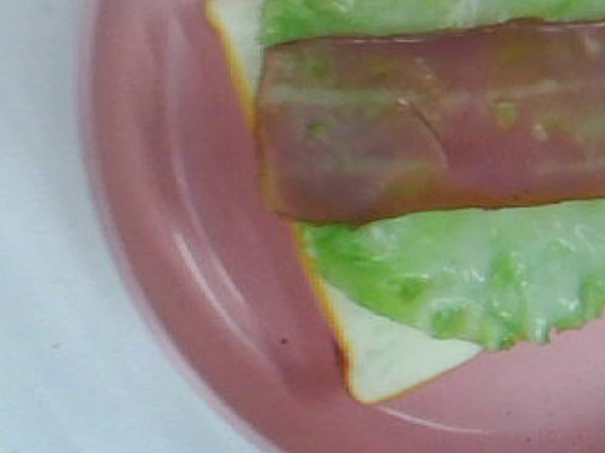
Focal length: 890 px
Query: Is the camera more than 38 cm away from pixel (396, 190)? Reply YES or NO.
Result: NO
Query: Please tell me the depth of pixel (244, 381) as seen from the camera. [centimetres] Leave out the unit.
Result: 23.3
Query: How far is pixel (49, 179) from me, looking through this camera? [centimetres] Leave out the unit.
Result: 24.2
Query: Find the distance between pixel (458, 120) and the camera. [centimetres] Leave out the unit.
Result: 20.9
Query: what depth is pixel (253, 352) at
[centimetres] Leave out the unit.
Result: 23.8
